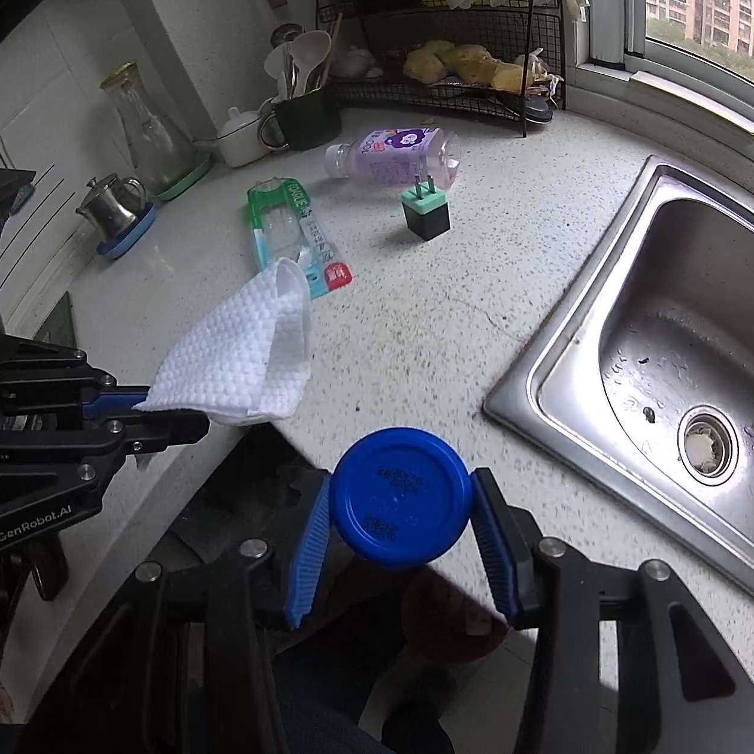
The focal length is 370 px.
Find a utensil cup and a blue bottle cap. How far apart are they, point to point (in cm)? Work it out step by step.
Utensil cup: at (307, 120), depth ≈ 39.8 cm
Blue bottle cap: at (401, 495), depth ≈ 10.7 cm
Difference across the image ≈ 41.8 cm
Depth difference = 39.8 - 10.7 = 29.1 cm
Straight-line distance = √(difference across the image² + depth difference²) = √(41.8² + 29.1²) = 50.9 cm
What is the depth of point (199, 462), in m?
0.26
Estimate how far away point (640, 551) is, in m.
0.16
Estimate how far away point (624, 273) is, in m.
0.24
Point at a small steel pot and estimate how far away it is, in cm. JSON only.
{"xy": [115, 206], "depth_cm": 38.6}
